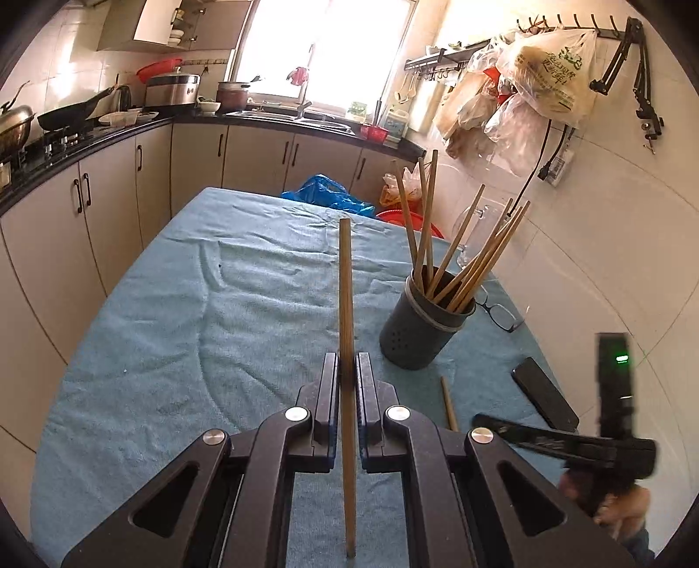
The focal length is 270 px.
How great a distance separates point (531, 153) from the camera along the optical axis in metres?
0.560

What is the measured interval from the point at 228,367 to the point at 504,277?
0.761 meters

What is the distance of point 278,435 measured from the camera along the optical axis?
0.217 ft

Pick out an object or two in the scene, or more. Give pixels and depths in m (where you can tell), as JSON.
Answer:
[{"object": "glass mug", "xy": [471, 236]}, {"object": "black phone", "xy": [544, 393], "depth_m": 0.318}, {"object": "dark round holder", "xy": [419, 331], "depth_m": 0.269}, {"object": "wooden chopstick", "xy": [345, 283], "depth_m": 0.147}, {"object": "cloth", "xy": [174, 350], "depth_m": 0.228}]

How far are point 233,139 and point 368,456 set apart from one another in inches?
59.95

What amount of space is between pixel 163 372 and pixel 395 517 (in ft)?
0.818

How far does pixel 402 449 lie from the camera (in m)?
0.065

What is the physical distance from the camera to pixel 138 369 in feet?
0.638

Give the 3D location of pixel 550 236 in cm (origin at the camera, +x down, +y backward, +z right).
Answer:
(-14.2, -54.3, 52.9)

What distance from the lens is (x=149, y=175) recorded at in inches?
39.10

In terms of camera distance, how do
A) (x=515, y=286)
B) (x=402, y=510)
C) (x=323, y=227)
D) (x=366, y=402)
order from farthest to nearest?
1. (x=515, y=286)
2. (x=323, y=227)
3. (x=402, y=510)
4. (x=366, y=402)

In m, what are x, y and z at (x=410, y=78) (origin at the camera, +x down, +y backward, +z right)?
(-1.441, -1.363, 0.423)

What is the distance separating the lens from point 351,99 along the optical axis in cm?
158.1

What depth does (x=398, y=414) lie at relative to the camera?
2.98 inches

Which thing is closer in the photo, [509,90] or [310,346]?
[310,346]

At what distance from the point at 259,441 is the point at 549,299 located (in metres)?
0.709

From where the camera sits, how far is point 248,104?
144.0cm

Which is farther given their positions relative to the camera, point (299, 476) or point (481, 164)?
point (481, 164)
